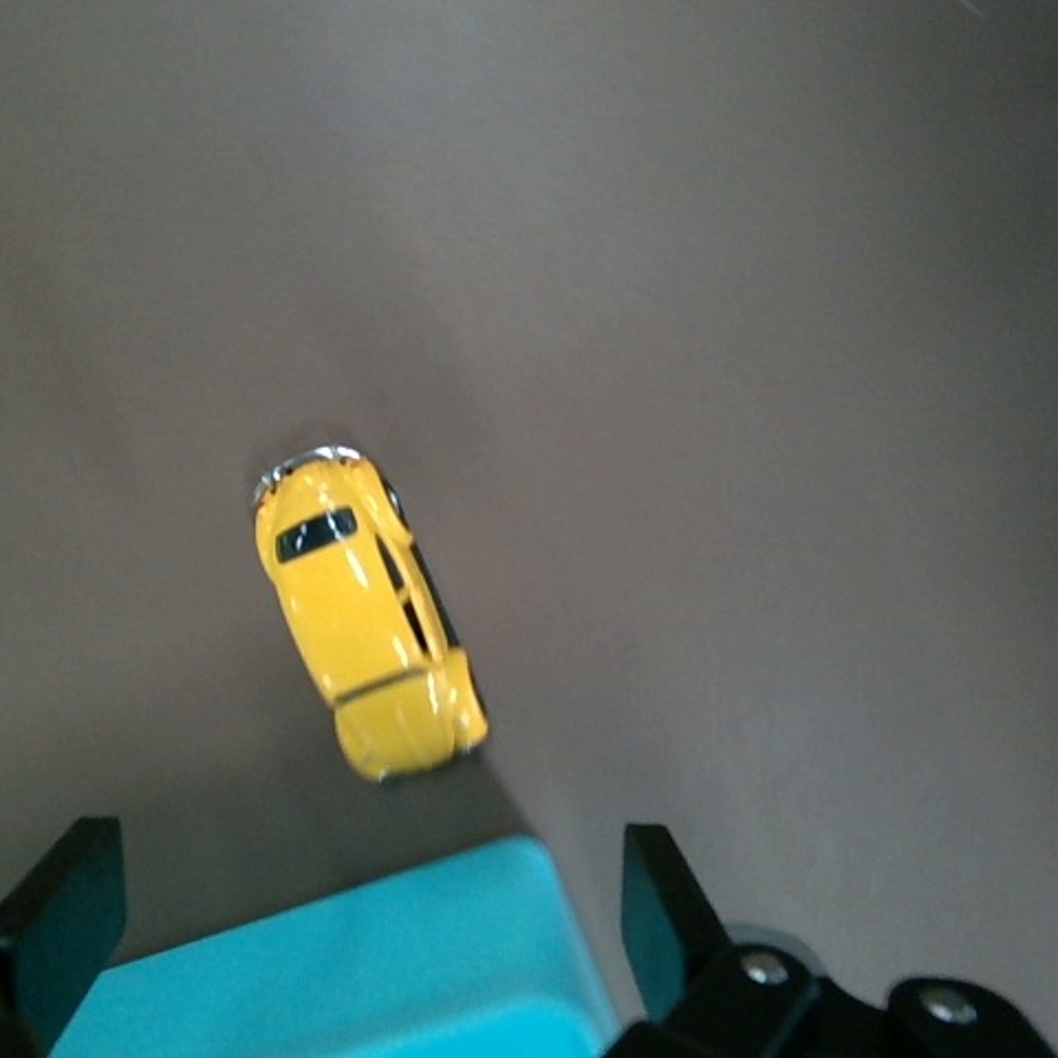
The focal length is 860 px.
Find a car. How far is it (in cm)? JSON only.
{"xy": [369, 642], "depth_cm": 25.4}
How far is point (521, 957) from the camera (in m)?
0.210
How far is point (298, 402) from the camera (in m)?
0.266
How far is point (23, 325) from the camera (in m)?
0.268
